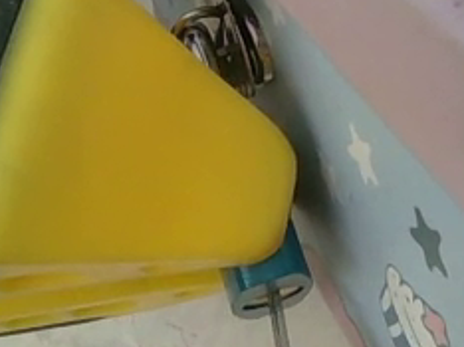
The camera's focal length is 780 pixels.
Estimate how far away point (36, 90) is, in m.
0.074
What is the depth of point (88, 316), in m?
0.124
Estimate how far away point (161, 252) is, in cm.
8.2
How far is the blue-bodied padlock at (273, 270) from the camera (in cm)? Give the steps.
Real size ≈ 1.0 cm
Edges: (228, 290), (304, 257)
Size in pixels = sqrt((304 - 228)^2 + (290 - 257)^2) = 83 px
Distance = focal length * real size / size in pixels = 780 * 1.0 / 83 = 9.4 cm
